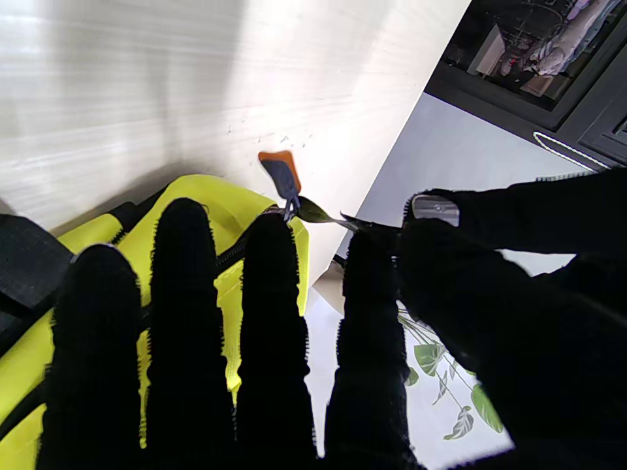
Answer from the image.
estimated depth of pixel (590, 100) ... 33 inches
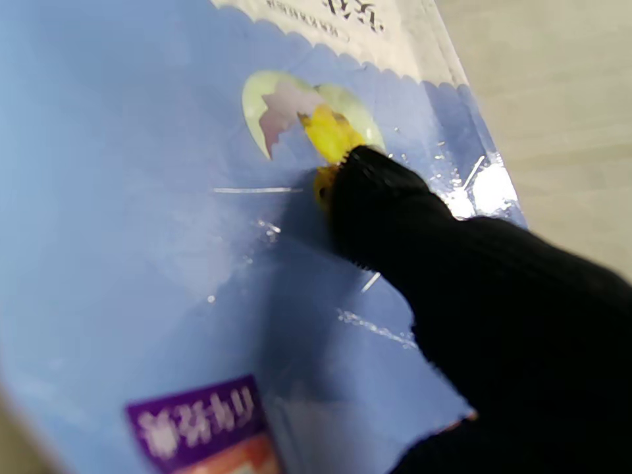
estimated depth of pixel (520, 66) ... 20 inches
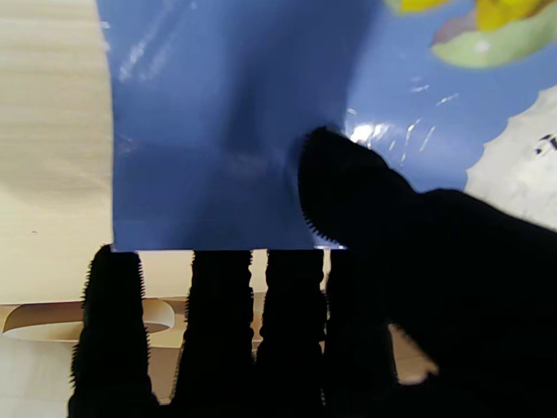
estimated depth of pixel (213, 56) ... 3 inches
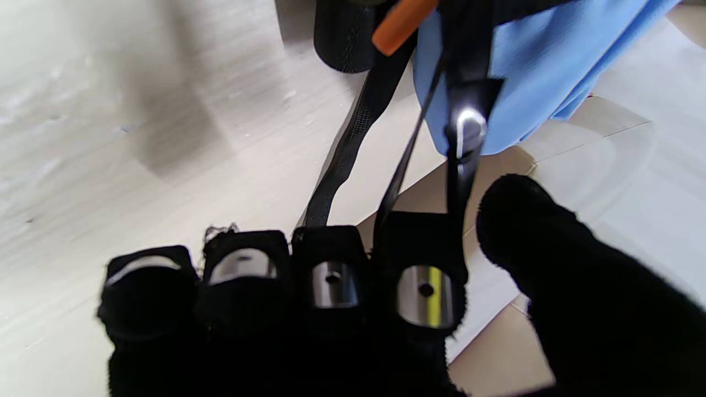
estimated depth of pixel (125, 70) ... 3 inches
